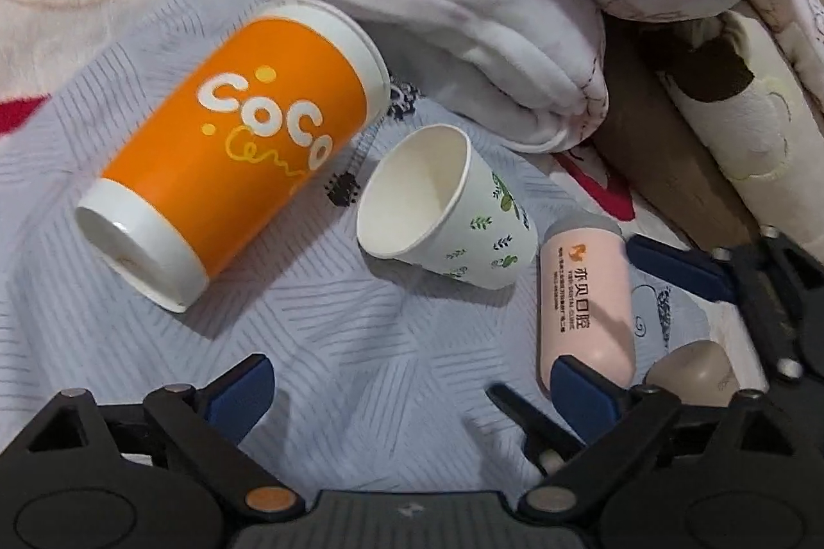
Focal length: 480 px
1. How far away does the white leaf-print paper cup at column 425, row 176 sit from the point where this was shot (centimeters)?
23.8 centimeters
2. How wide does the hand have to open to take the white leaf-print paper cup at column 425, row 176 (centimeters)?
6.4 centimeters
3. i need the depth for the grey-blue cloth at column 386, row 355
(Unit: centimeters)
23.1 centimeters
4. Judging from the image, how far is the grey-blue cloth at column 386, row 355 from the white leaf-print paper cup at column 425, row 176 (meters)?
0.091 meters
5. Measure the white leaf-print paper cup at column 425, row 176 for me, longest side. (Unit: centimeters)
9.3 centimeters
